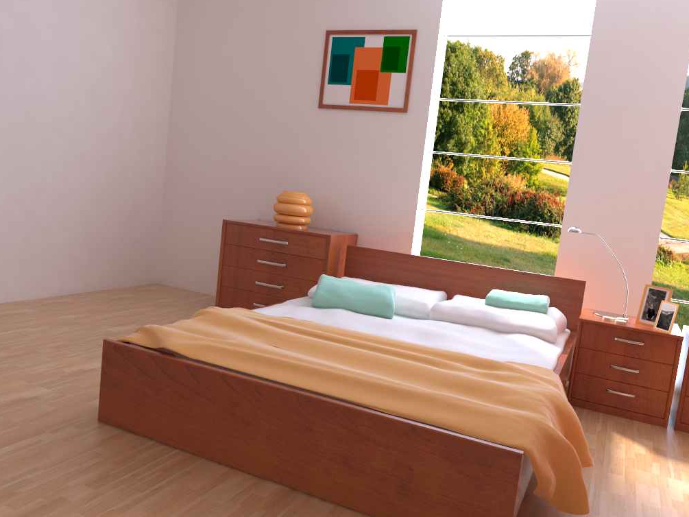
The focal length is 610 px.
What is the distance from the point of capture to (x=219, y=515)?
163 cm

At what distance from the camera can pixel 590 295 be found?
11.5 feet

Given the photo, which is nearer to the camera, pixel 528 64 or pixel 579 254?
pixel 579 254

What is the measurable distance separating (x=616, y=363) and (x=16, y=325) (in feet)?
9.96

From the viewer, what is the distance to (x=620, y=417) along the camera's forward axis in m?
2.82

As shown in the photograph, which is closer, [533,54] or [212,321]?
[212,321]

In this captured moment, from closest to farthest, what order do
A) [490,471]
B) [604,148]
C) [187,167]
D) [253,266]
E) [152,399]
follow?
[490,471] < [152,399] < [604,148] < [253,266] < [187,167]

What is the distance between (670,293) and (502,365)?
1.21 m

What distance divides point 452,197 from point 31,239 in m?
3.66

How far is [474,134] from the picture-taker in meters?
5.75

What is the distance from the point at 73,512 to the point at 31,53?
9.82 ft

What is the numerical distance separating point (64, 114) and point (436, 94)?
2.38 metres

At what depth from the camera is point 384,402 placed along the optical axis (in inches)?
69.0

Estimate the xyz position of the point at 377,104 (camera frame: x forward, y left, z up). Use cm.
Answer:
(399, -22, 101)

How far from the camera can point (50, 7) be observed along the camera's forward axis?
12.0ft

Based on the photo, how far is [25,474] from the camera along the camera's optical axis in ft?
5.66

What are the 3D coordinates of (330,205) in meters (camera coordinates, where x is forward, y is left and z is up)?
(4.18, 0.10, 0.37)

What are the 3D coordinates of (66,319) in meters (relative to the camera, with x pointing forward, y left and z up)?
(3.45, 1.58, -0.35)

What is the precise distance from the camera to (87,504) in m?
1.61

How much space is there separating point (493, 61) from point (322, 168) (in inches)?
96.3

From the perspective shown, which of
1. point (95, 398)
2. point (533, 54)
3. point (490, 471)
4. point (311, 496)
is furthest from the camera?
point (533, 54)

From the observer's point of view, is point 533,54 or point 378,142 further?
point 533,54

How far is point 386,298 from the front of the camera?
2992 mm
